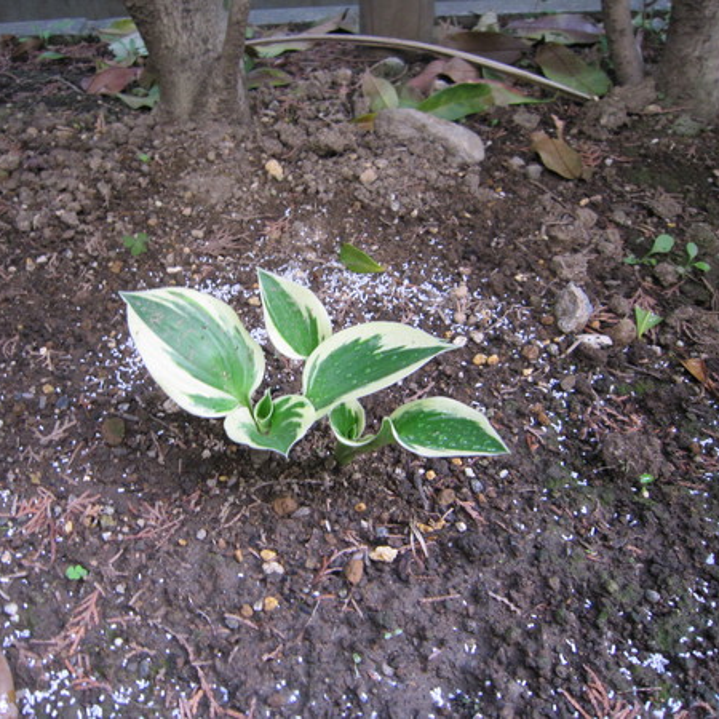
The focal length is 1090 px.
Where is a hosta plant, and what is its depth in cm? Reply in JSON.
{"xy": [329, 373], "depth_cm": 74.5}
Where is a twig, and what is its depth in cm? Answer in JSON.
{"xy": [425, 50], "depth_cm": 109.6}
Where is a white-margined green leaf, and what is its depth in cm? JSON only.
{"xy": [365, 361], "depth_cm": 73.6}
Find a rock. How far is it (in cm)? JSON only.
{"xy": [432, 133], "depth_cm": 98.3}
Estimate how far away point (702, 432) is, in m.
0.813
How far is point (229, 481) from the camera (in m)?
0.800
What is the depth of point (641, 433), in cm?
81.2
